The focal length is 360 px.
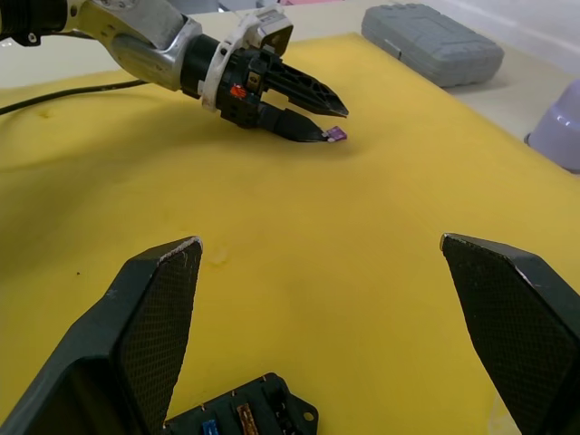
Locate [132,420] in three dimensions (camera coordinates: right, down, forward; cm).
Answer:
(-2.7, 3.4, 6.2)

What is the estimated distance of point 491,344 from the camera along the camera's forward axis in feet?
0.264

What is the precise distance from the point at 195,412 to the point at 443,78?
20.45 inches

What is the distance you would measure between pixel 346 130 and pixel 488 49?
1.077 feet

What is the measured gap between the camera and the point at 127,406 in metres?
0.060

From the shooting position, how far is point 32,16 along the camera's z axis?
0.820 ft

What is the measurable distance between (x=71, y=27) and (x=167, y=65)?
7.3 centimetres

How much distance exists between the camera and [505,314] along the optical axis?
0.075 metres

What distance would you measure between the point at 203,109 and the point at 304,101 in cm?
10.5

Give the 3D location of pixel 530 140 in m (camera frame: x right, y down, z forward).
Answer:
(0.293, -0.097, 0.439)

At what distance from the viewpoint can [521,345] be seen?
2.76 inches

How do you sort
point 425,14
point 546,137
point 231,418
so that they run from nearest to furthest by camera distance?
point 231,418, point 546,137, point 425,14

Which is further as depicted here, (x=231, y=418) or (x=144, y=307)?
(x=231, y=418)

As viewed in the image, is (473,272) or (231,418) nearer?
(473,272)

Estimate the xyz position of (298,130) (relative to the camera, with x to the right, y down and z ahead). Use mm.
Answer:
(8, -83, 339)

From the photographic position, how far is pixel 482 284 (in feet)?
0.277

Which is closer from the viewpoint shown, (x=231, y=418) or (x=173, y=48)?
(x=231, y=418)

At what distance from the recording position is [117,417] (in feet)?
0.200

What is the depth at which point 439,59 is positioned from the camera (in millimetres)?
494

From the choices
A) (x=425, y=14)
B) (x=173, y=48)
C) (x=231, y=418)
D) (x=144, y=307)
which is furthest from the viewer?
(x=425, y=14)

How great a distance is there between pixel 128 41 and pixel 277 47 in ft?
0.452

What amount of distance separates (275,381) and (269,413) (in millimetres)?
14

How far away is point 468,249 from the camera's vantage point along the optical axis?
91mm
